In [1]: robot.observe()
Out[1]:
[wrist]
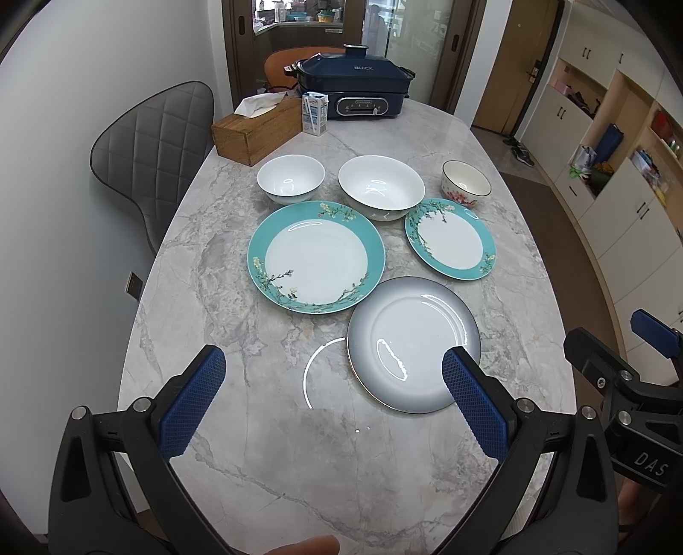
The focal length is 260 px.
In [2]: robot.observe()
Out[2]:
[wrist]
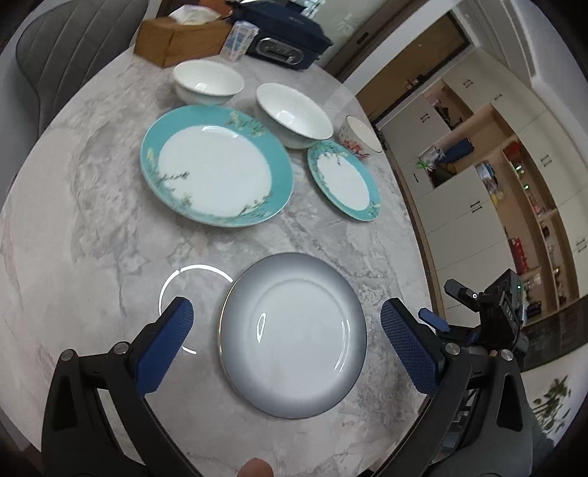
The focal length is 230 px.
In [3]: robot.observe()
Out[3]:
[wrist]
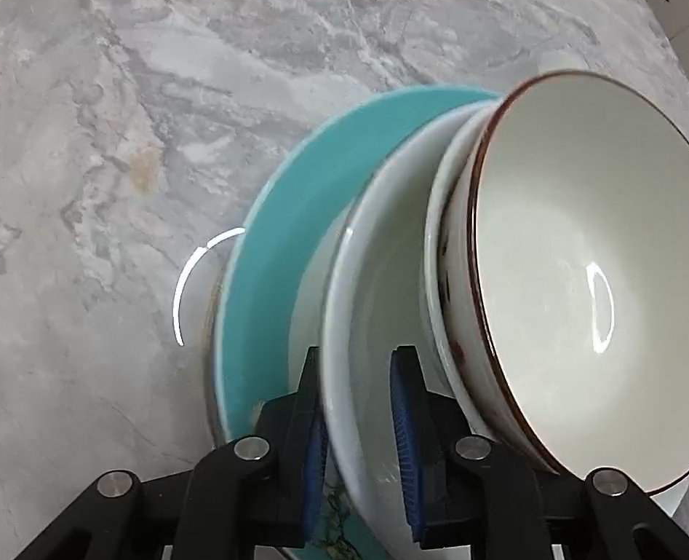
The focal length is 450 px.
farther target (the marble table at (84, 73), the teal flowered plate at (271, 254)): the marble table
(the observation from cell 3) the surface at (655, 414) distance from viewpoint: 0.117 m
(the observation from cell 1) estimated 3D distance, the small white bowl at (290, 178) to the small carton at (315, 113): 0.231 m
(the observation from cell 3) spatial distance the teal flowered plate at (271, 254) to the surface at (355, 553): 0.097 m
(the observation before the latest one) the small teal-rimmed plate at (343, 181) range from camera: 0.465 m
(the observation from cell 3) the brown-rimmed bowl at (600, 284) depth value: 0.143 m
